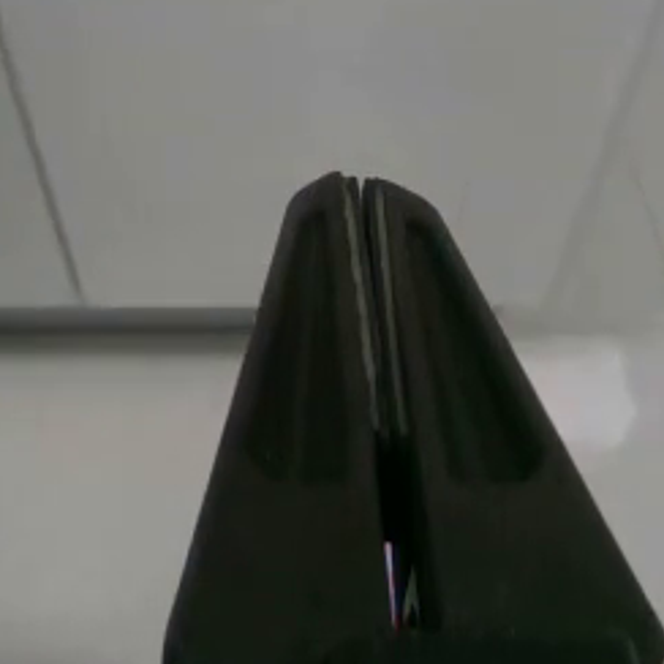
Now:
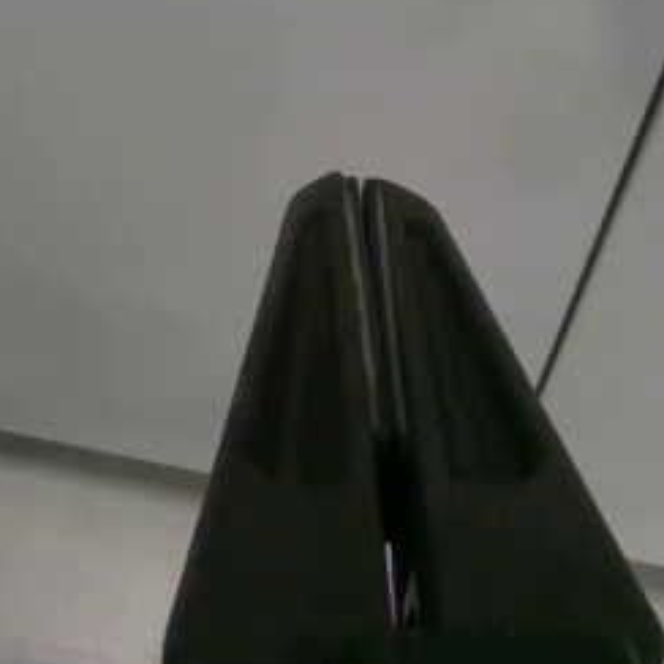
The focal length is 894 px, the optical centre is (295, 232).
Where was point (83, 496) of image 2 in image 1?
out of view
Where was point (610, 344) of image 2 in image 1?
[75, 92]
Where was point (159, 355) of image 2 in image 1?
out of view
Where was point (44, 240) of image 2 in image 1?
out of view
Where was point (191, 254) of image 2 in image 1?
out of view
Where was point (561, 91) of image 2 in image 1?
out of view
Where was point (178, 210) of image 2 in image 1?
out of view
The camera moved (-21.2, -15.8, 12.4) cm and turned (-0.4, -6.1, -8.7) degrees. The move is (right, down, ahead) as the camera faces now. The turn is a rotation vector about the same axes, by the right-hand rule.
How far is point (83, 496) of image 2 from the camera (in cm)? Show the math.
In image 1: out of view, so can't triangulate
Depth ≈ 70.3 cm
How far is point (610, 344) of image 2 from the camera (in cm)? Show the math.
In image 1: (75, 92)
Lens distortion: small
Without the rotation = (75, 92) rotated by (0.4, 6.1, 8.7) degrees = (197, 64)
Shift in x = 197 - 610 = -413 px
Pixels from centre = 197 - 295 = -98 px
Depth = (focal length * move right - pixels from centre * move ahead) / shift = (894 * (-21.2) - (-98) * 12.4) / (-413) = (-18952.8 - (-1215.2)) / (-413) = -17737.6 / (-413) = 42.9 cm
